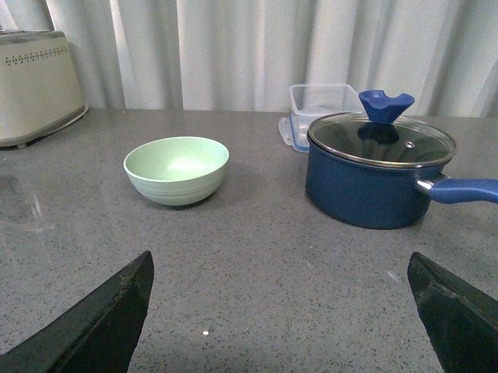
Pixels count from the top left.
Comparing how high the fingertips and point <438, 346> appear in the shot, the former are higher.
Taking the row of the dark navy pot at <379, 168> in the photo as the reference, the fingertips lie below it.
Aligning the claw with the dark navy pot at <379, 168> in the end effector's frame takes 12.1 cm to the right and 6.5 cm down.
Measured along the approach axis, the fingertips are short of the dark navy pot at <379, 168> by 20.2 cm.
